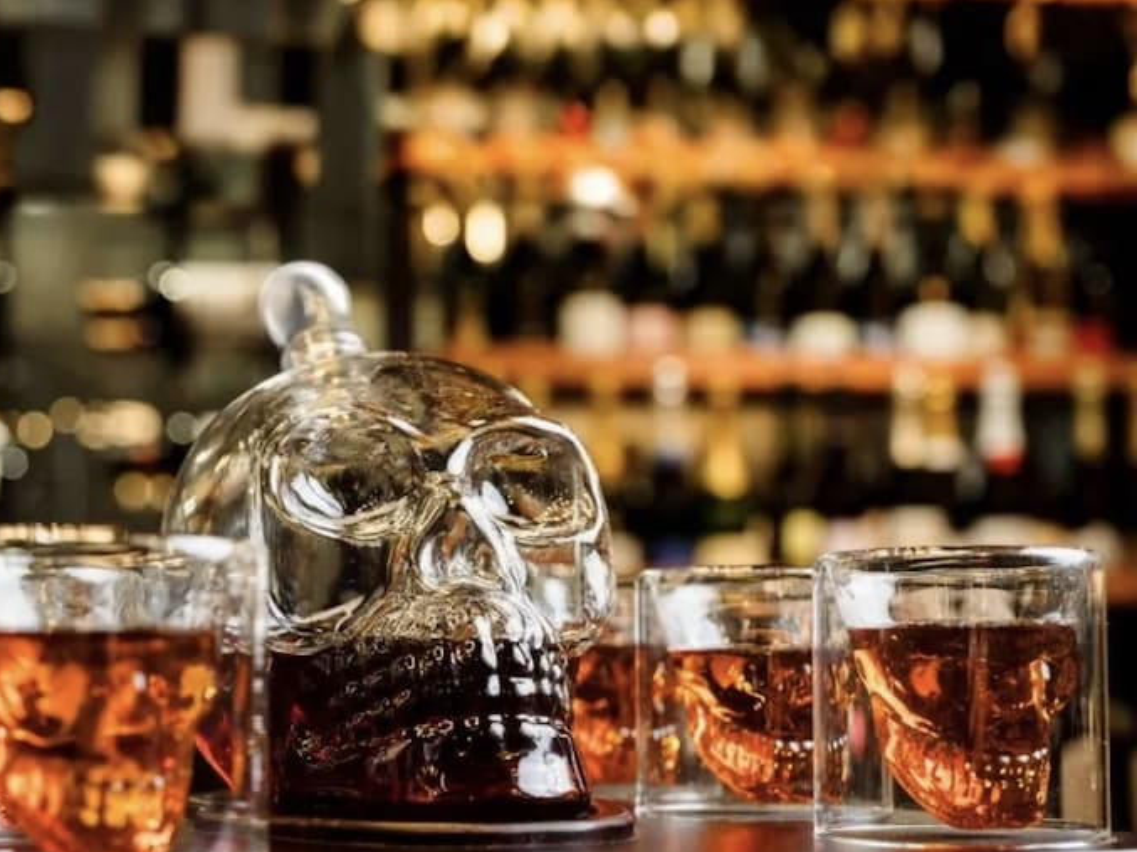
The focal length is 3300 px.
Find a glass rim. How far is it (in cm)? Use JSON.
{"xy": [83, 540], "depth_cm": 67.1}
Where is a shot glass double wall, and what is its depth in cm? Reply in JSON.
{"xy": [93, 708], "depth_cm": 66.5}
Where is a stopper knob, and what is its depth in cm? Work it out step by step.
Pixel: (308, 313)
Edge pixels: (277, 268), (338, 355)
Size in pixels = √((338 − 277)² + (355 − 268)²) = 106 px
True size ≈ 2.9 cm
Depth = focal length × true size / size in pixels = 3300 × 2.9 / 106 = 90.3 cm
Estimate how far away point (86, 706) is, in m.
0.67
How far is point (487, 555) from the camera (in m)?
0.79
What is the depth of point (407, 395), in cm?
80.7
